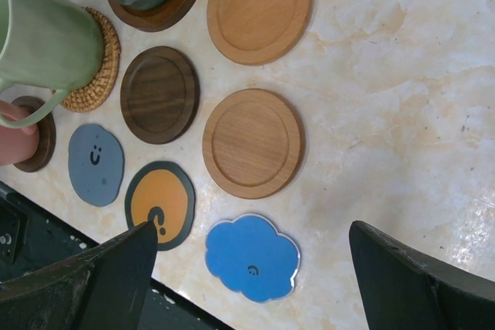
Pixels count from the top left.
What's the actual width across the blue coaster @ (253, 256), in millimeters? 86 millimeters
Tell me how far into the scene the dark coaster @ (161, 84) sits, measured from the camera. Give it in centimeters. 29.8 centimeters
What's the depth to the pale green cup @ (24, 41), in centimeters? 25.1 centimeters
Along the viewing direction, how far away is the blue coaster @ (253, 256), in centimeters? 27.7 centimeters
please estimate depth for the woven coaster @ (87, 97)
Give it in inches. 13.2 inches
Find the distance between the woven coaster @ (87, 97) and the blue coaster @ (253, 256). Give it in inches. 9.4 inches
